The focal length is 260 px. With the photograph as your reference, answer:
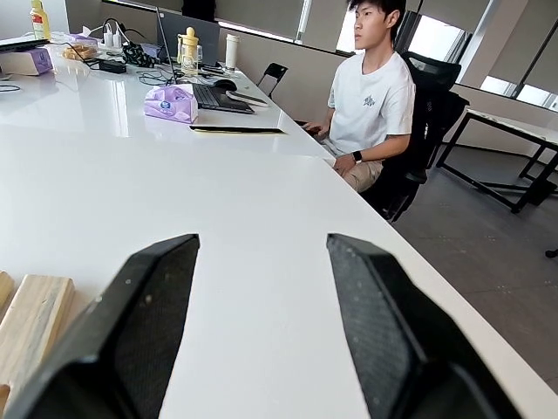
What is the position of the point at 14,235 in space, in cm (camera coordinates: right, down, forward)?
(-27.0, 1.1, 27.5)

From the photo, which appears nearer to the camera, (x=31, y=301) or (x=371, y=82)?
(x=31, y=301)

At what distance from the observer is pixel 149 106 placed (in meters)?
0.642

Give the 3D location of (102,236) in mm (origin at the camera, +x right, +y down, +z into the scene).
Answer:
(-191, 13, 298)

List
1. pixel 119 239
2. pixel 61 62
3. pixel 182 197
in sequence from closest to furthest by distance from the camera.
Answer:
1. pixel 119 239
2. pixel 182 197
3. pixel 61 62

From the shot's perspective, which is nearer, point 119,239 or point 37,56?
point 119,239

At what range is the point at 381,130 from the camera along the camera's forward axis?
1042 millimetres

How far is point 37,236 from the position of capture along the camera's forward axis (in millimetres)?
281

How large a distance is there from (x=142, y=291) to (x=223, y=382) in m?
0.169

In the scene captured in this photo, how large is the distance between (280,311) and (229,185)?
0.822 ft

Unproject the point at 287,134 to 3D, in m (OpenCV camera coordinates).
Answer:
(0.042, -0.252, 0.742)

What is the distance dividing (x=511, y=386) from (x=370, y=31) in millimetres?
1100

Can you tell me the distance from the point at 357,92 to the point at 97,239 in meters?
1.060

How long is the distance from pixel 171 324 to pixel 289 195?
0.387 meters

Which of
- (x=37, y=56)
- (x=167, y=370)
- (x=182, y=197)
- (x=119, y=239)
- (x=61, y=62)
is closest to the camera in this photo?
(x=167, y=370)

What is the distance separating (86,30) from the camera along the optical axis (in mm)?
1118

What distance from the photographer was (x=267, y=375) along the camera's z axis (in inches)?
8.11

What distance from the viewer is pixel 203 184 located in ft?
1.407

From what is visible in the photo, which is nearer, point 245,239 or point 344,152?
point 245,239

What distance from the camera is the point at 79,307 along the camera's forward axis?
22.5 cm

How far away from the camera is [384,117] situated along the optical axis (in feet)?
3.289

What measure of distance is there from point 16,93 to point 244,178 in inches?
24.17

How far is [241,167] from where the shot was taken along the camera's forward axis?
513mm
